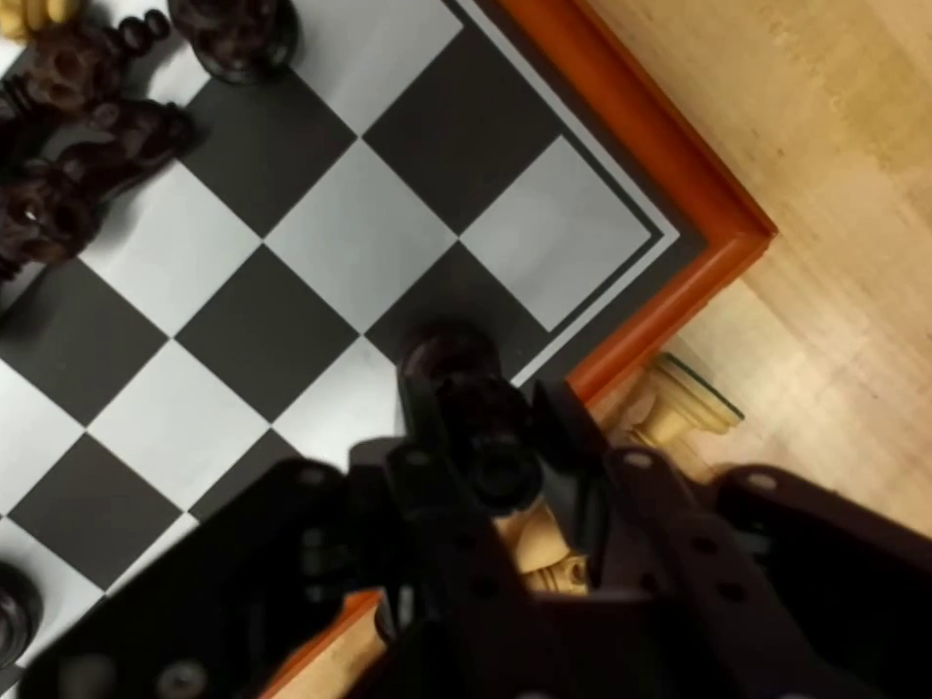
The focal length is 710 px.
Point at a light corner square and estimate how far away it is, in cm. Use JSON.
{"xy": [557, 233], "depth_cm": 20.7}
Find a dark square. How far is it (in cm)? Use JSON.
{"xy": [482, 290], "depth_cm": 21.1}
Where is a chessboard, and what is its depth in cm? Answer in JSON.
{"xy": [644, 116], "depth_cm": 20.2}
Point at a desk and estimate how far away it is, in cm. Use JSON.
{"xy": [834, 321], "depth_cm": 23.7}
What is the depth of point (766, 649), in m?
0.07
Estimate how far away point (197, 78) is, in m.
0.19
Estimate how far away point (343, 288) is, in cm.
21.0
